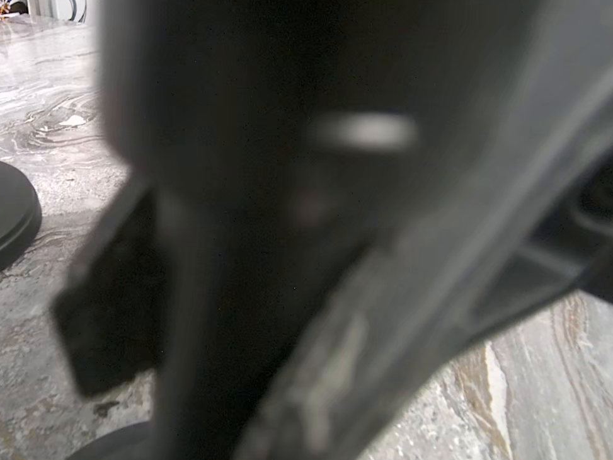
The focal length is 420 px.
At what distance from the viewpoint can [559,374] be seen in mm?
210

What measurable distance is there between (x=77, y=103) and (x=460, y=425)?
1.187ft

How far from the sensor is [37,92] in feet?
1.16

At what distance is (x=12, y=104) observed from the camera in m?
0.33

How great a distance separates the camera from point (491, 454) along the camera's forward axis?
0.17m

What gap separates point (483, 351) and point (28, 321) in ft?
0.66

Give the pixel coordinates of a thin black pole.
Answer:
(201, 402)

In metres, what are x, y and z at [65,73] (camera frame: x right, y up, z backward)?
(-0.251, 0.156, -0.405)

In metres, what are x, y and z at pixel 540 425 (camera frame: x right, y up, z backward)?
(0.084, -0.070, -0.186)

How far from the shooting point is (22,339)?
15.1cm

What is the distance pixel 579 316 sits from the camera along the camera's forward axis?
0.24 meters

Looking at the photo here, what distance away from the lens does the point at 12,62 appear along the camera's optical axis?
40.8 centimetres

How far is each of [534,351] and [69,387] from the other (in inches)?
7.90

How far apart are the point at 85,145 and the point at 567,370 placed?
0.31m

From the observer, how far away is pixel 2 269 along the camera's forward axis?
17.5 centimetres
